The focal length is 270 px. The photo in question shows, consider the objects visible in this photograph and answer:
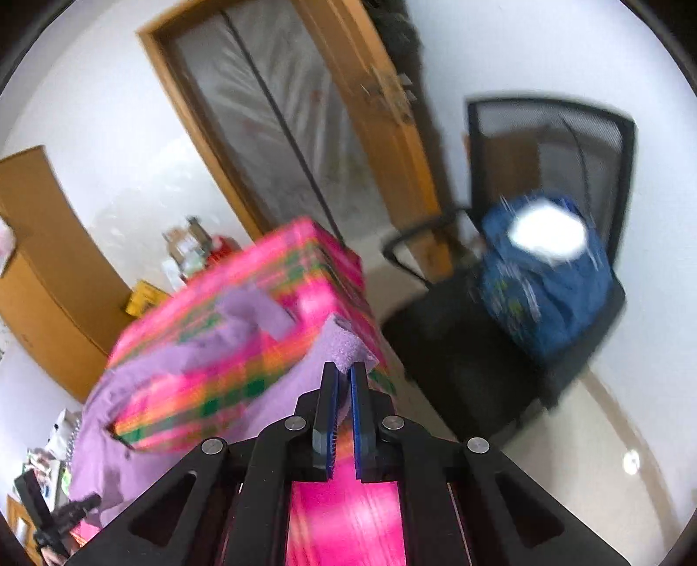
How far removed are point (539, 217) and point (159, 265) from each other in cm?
182.3

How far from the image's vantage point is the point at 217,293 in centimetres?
54.9

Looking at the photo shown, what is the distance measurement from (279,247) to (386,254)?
26.9 centimetres

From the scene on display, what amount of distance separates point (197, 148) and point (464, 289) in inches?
54.29

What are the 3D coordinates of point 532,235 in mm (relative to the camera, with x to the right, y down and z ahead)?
(335, -92, 407)

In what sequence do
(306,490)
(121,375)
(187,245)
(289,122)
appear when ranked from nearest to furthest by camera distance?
1. (306,490)
2. (121,375)
3. (187,245)
4. (289,122)

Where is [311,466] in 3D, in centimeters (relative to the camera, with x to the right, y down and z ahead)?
(-1.0, 5.1, 6.2)

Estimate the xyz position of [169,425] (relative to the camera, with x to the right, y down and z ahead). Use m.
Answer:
(-0.270, 0.210, 0.299)

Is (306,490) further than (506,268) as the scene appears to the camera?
No

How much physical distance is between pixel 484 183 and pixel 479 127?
14.6 centimetres

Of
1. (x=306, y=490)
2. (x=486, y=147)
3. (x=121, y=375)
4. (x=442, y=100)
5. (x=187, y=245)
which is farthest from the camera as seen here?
(x=187, y=245)

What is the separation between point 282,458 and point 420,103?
4.091ft

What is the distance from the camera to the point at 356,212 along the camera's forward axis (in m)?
1.845

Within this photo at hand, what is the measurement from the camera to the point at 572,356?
272mm

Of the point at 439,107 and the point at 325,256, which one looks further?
the point at 439,107

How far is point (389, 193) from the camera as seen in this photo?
53.40 inches

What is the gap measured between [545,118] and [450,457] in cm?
56.6

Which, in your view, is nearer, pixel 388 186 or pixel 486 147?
pixel 486 147

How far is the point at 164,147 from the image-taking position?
1.064 metres

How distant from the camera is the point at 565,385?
25.7 cm

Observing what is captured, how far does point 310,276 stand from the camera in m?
0.440

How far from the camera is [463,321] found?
1.967 feet

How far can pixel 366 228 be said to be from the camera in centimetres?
192.7
